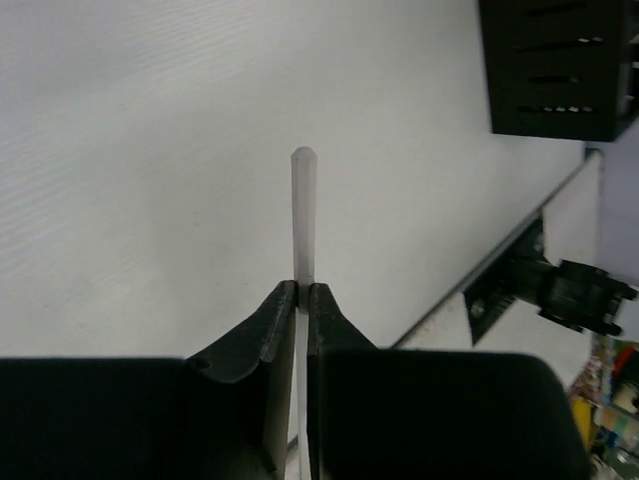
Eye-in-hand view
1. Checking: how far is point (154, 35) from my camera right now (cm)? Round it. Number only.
24
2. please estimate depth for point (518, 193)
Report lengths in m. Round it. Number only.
0.58
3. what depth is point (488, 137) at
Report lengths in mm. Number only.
492
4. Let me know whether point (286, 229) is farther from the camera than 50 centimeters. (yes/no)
No.
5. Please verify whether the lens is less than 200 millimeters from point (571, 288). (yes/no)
No.
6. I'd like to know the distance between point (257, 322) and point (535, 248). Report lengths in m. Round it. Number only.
0.67
